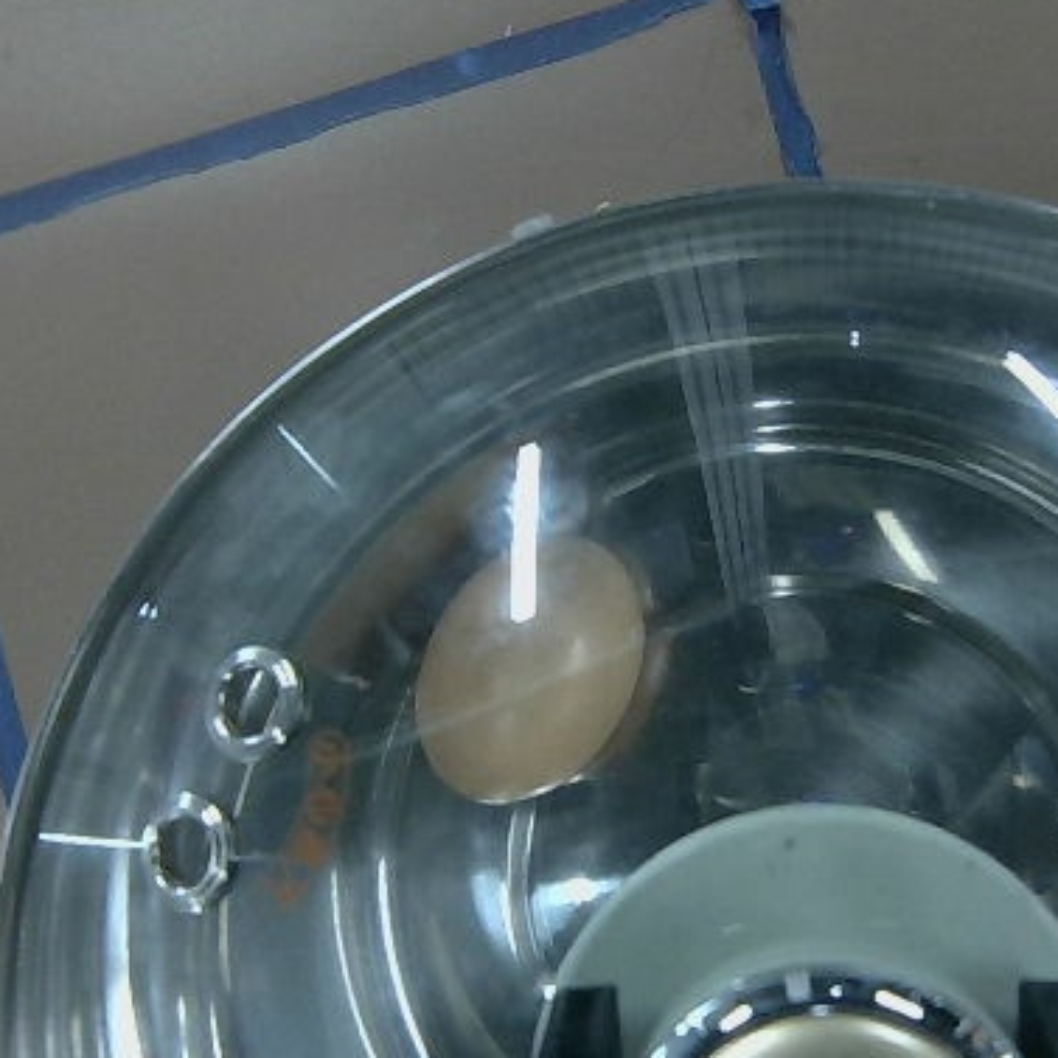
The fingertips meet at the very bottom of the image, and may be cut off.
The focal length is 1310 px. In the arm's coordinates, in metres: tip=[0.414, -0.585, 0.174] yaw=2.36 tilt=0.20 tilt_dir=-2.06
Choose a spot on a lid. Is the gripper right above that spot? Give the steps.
Lid: at (947, 509)
Going straight down, the gripper lands at: (814, 1056)
Offset right in the image ≈ 0.030 m
Offset up in the image ≈ 0.080 m
Image right, in the arm's axes = (cos(yaw), sin(yaw)) = (cos(2.36), sin(2.36)) = (-0.710, 0.704)
Image up, in the arm's axes = (-sin(yaw), cos(yaw)) = (-0.704, -0.710)
Move = offset right × image right + offset up × image up = 0.030 × (-0.710, 0.704) + 0.080 × (-0.704, -0.710) = (-0.078, -0.036) m
Goal = tip + move = (0.414, -0.585) + (-0.078, -0.036) = (0.336, -0.621) m
Length of the move = √((-0.078)² + (-0.036)²) = 0.086 m
Lined up (within 0.02 m)? 0.086 ≥ 0.02, so no
